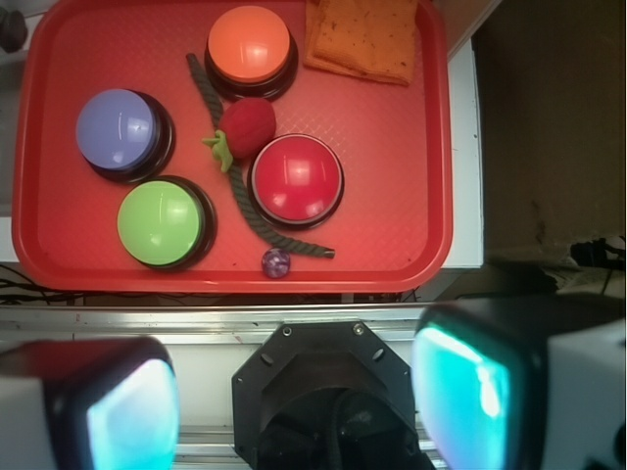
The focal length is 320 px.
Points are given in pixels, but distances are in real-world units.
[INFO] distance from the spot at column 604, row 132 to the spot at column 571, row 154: 36 millimeters
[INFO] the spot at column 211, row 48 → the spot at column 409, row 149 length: 198 millimeters
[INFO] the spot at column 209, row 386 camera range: 284 millimeters
